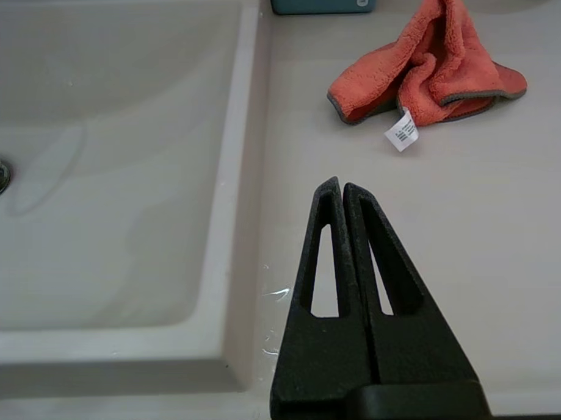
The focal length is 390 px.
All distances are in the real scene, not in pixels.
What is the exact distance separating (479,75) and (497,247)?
0.14 m

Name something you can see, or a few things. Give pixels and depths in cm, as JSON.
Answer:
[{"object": "sink basin", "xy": [76, 232], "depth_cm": 36.0}, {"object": "orange-red towel", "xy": [431, 75], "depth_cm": 30.1}, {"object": "counter", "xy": [535, 232], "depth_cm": 24.9}]

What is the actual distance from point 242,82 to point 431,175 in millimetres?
156

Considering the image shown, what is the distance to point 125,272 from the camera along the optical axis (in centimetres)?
32.3

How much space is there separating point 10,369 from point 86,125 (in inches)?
11.52

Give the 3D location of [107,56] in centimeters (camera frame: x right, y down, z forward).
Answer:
(-16.3, -14.5, 38.8)

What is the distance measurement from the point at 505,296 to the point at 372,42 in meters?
0.26

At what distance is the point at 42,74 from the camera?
410 millimetres

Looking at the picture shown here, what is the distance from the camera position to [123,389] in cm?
22.1

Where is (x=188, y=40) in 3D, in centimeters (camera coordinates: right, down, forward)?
(-8.3, -15.4, 36.6)

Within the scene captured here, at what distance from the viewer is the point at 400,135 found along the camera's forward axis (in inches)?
11.52

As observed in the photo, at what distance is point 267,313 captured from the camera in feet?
0.80

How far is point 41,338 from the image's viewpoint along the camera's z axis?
0.20 meters

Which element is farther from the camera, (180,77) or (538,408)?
(180,77)

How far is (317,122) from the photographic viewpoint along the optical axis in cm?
32.5

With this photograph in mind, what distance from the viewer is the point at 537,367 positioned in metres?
0.20

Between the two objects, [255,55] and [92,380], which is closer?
[92,380]

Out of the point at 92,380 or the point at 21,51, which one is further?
the point at 21,51
